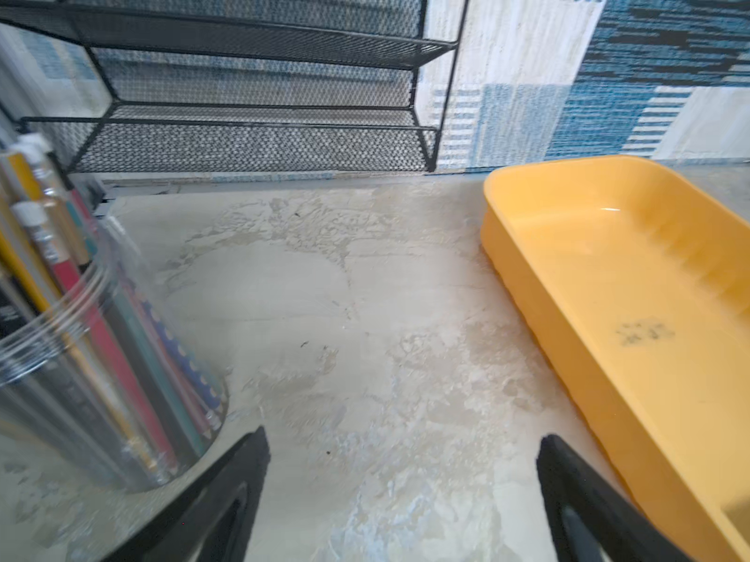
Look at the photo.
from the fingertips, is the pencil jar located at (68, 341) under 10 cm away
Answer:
Nope
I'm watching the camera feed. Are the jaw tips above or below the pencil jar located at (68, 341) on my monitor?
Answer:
Below
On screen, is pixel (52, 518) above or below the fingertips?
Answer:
Below
